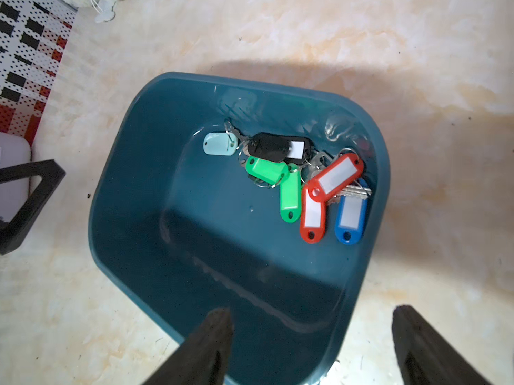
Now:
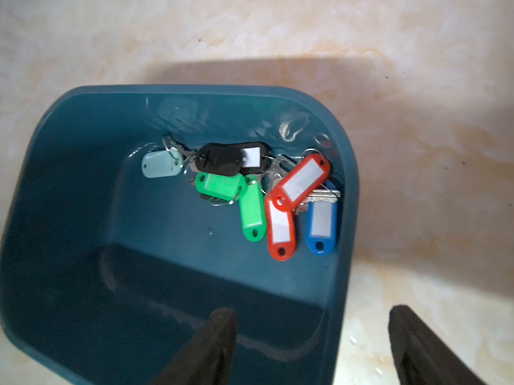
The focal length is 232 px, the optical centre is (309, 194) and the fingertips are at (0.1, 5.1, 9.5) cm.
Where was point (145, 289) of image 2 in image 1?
[191, 246]
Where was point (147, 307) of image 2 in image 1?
[192, 261]
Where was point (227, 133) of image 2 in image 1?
[279, 126]
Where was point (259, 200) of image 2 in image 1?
[297, 187]
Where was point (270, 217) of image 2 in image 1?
[305, 203]
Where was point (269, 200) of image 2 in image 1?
[306, 189]
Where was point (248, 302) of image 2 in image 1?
[276, 275]
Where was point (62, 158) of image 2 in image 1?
[145, 129]
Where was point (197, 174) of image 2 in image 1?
[248, 157]
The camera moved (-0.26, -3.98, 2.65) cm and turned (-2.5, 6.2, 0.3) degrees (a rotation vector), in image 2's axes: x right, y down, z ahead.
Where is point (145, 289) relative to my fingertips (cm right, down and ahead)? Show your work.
In image 1: (191, 246)
Lens distortion: small
Corrected for the turn = (191, 246) rotated by (2.5, -6.2, -0.3) degrees = (159, 239)
Disparity in y = 239 - 289 = -50 px
Pixels from centre = 239 - 194 = 45 px
Depth = (focal length * move down - pixels from centre * move ahead) / disparity = (232 * (-3.98) - 45 * 2.65) / (-50) = (-923.36 - 119.25) / (-50) = -1042.61 / (-50) = 20.9 cm
Right of the camera ~ -14.9 cm
Down from the camera ~ 8.0 cm
Offset = (right, down, depth) - fingertips = (-14.9, 8.0, 20.9) - (0.1, 5.1, 9.5) = (-15.0, 2.9, 11.4) cm
Between the fingers? no
